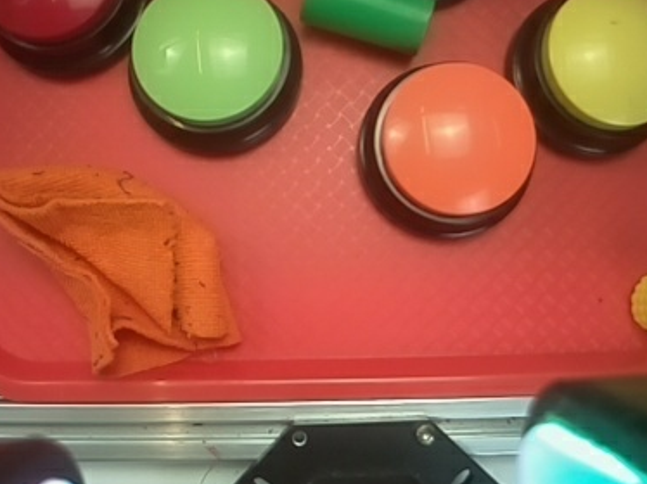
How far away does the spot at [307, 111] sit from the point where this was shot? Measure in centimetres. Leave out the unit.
29.3
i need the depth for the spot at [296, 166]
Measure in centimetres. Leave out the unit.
29.0
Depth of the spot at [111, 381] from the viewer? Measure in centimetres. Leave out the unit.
26.9
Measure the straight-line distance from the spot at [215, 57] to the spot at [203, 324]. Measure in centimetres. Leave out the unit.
12.0
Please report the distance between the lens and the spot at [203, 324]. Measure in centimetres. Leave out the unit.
25.7
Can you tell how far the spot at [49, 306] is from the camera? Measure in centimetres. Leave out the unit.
28.2
